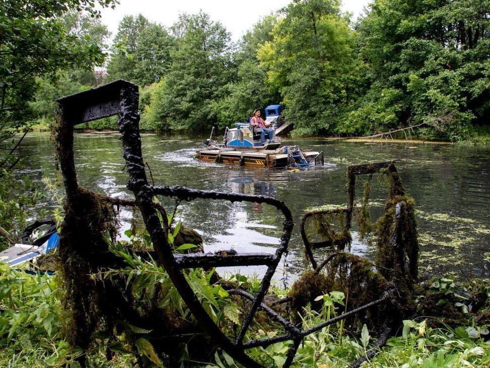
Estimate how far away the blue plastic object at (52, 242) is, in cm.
462.9
